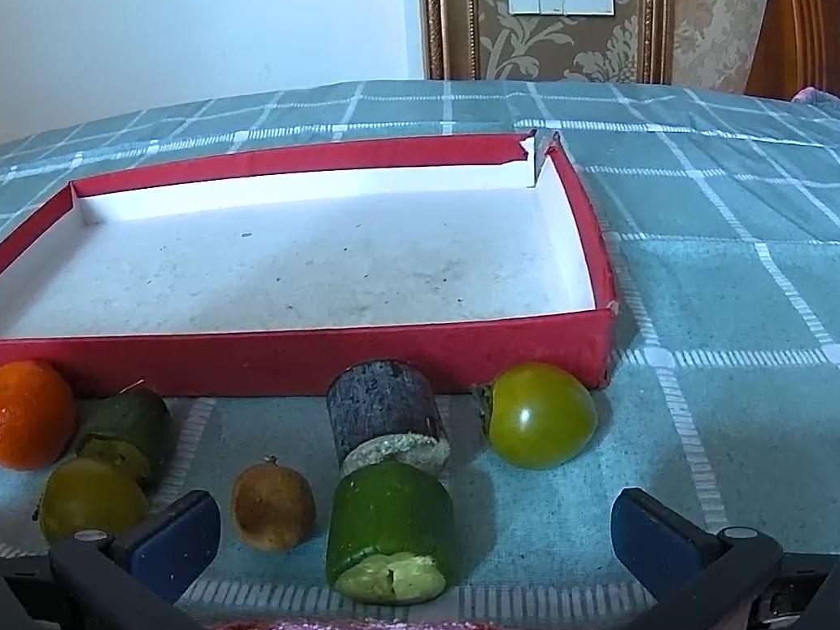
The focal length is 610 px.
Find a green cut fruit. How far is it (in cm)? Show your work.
Pixel: (392, 549)
Edges: (329, 528), (454, 538)
Apparent size = sqrt((454 - 329)^2 + (538 - 528)^2) = 125 px
Actual size ≈ 3.2 cm
Depth = focal length * actual size / apparent size = 610 * 3.2 / 125 = 15.6 cm
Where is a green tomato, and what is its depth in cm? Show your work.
Pixel: (537, 413)
Edges: (486, 432), (591, 397)
Apparent size = sqrt((591 - 486)^2 + (432 - 397)^2) = 111 px
Actual size ≈ 3.4 cm
Depth = focal length * actual size / apparent size = 610 * 3.4 / 111 = 18.7 cm
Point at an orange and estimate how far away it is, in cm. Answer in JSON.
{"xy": [22, 409], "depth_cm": 18.4}
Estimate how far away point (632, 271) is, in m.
0.284
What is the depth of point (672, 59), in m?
0.897
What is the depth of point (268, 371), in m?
0.212
